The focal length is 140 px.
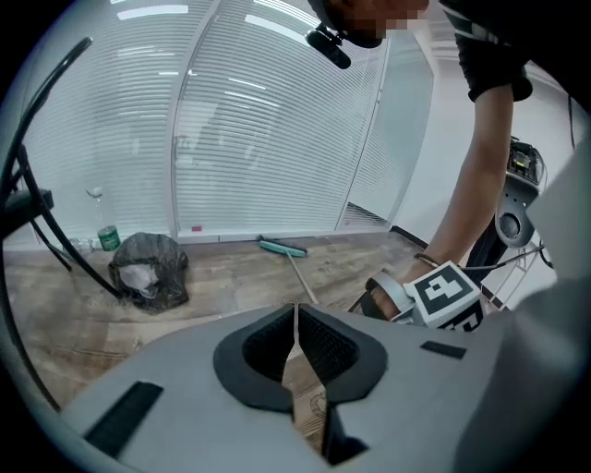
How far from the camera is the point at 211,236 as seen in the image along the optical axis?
2.155ft

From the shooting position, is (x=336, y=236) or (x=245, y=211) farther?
(x=336, y=236)

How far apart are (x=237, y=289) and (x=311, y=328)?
1.568 ft

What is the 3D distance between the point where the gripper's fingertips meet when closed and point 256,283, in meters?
0.478

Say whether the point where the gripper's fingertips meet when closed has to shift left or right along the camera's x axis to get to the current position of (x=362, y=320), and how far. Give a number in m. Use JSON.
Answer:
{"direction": "right", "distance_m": 0.032}

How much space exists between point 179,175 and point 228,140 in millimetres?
264

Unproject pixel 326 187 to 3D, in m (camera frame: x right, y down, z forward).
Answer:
(0.189, -0.320, 0.869)

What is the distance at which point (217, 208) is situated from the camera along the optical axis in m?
0.631

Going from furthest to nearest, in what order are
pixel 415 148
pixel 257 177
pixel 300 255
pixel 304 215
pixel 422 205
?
1. pixel 422 205
2. pixel 415 148
3. pixel 304 215
4. pixel 300 255
5. pixel 257 177

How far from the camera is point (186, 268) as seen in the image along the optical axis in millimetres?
476

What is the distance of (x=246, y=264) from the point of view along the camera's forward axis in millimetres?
608

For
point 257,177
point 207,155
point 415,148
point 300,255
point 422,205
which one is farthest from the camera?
point 422,205

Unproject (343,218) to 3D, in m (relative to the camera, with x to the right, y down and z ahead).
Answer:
(0.370, -0.143, 1.093)

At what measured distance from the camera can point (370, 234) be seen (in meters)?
1.477

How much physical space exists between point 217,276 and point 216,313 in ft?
0.544

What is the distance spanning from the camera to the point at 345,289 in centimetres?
63.3

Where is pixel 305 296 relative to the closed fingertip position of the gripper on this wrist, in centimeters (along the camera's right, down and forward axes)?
(2.4, 19.1, 43.2)

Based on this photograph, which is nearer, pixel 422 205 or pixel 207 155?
pixel 207 155

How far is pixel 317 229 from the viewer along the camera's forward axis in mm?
1023

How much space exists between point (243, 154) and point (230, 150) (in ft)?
0.205

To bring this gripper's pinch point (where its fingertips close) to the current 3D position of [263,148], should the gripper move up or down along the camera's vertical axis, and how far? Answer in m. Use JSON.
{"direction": "up", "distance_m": 0.476}

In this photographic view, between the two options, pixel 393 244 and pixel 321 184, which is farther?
pixel 393 244

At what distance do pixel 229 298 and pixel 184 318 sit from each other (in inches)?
6.32

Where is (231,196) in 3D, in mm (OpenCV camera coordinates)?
(-326, -197, 637)

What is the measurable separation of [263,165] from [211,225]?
1.327 ft

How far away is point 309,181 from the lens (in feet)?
2.610

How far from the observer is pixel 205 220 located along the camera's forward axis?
62.7cm
